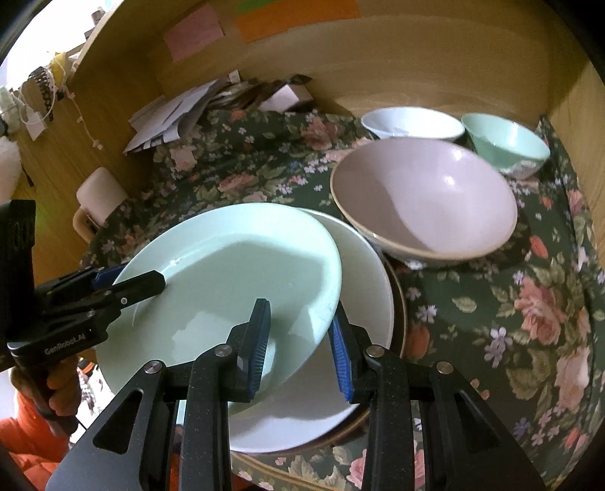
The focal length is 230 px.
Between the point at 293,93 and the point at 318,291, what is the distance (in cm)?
31.0

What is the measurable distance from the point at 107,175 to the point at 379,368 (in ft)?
1.504

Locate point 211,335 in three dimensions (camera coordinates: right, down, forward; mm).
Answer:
(-51, 51, 128)

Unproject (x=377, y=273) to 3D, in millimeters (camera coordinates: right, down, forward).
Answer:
(54, 15, 147)

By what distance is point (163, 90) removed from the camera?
400 mm

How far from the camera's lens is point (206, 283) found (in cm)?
15.9

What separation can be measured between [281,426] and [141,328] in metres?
0.121

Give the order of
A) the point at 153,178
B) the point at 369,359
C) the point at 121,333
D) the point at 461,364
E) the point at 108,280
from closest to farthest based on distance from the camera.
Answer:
the point at 369,359 < the point at 461,364 < the point at 121,333 < the point at 108,280 < the point at 153,178

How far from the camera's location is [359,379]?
67 millimetres

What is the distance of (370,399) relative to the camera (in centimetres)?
6.4

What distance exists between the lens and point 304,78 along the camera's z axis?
309mm

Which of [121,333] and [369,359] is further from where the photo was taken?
[121,333]

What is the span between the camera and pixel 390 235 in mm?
187

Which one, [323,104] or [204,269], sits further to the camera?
[323,104]

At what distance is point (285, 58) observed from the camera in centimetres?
29.9

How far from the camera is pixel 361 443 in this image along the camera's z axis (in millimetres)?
103

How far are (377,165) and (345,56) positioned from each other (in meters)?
0.228

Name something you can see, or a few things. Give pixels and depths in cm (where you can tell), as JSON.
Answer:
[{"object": "small green bowl", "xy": [506, 145]}, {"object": "cream mug", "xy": [100, 198], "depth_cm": 28.9}, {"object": "white plate", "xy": [363, 301], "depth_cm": 14.0}, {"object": "large pink bowl", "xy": [427, 203], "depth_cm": 20.1}, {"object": "pale green plate", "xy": [234, 280], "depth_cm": 15.4}, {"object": "white spotted bowl", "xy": [411, 123], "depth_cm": 28.9}]
